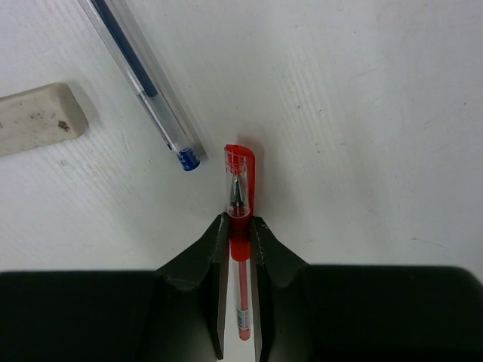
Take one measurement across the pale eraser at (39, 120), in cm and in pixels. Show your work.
Physical size ≈ 2.1 cm
Edges: (32, 90), (45, 145)
Size in the image = sqrt((45 - 32)^2 + (145 - 90)^2) = 57 px
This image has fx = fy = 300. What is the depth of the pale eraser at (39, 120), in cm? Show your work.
Distance = focal length * physical size / size in the image = 300 * 2.1 / 57 = 11.1 cm
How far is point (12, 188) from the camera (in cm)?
14.0
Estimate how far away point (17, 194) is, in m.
0.143
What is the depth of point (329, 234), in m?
0.157
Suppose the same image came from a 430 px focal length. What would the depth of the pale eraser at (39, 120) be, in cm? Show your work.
Distance = focal length * physical size / size in the image = 430 * 2.1 / 57 = 15.8 cm
